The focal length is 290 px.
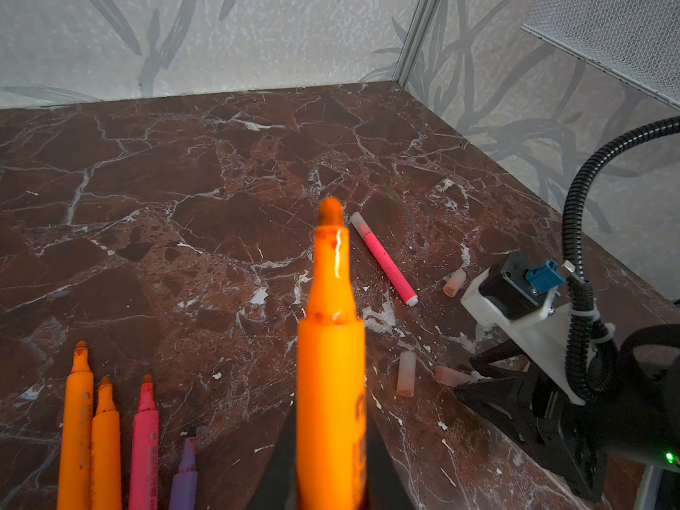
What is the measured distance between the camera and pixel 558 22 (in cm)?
47.6

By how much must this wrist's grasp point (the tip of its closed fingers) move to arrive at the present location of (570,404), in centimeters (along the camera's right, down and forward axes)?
(15.5, 4.2, 9.9)

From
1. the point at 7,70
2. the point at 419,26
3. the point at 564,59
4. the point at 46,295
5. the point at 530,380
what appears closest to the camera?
the point at 530,380

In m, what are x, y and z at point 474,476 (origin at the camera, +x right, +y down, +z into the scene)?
(0.113, 0.174, 0.244)

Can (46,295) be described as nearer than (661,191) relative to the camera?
Yes

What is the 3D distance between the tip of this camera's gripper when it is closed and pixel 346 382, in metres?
0.04

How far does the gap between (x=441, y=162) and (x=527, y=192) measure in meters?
0.18

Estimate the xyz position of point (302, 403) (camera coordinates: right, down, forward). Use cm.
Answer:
(-0.8, 3.1, 6.4)

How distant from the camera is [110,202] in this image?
30.6 centimetres

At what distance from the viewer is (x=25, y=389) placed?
198 millimetres

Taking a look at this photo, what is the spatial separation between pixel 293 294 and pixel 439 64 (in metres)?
0.68

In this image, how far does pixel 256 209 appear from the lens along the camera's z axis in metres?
0.36

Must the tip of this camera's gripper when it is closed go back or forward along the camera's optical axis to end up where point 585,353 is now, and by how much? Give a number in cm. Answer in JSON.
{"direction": "forward", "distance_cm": 7.8}

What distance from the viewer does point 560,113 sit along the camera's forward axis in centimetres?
56.0

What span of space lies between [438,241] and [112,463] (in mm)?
393

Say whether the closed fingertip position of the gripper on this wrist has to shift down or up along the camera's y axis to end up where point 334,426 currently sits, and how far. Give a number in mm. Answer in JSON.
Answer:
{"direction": "up", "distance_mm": 16}

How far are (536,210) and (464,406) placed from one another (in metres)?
0.41

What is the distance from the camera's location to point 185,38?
44.3 cm

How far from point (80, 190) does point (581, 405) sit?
1.588 feet

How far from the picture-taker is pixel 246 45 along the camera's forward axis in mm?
502

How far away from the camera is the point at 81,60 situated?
387mm

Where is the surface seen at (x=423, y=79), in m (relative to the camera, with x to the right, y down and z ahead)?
(0.214, -0.425, 0.744)

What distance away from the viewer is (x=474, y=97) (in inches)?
26.23

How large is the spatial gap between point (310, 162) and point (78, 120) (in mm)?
307

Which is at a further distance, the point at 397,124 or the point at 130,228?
the point at 397,124

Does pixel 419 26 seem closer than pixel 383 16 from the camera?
No

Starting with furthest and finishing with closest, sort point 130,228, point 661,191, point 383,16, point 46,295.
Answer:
point 383,16 → point 661,191 → point 130,228 → point 46,295
